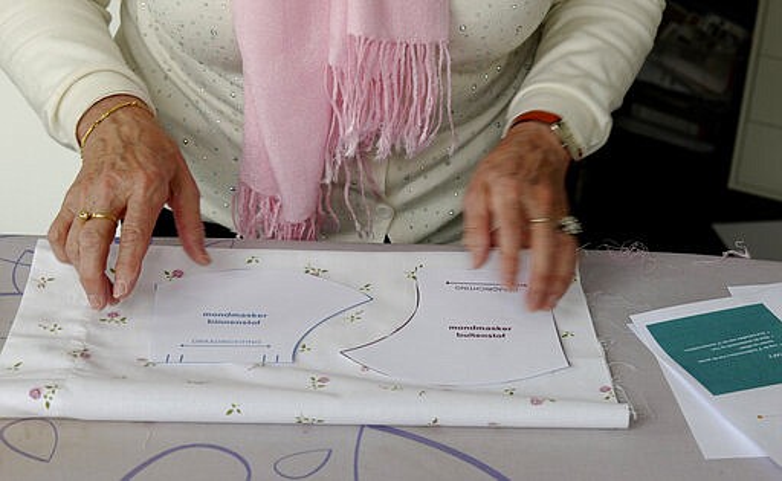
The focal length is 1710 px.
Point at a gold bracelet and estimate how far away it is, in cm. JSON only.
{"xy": [107, 115], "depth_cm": 139.2}
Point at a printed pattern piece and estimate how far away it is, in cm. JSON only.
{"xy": [466, 335], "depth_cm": 128.5}
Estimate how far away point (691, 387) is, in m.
1.257
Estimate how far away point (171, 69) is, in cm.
152.9
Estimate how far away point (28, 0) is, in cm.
146.7
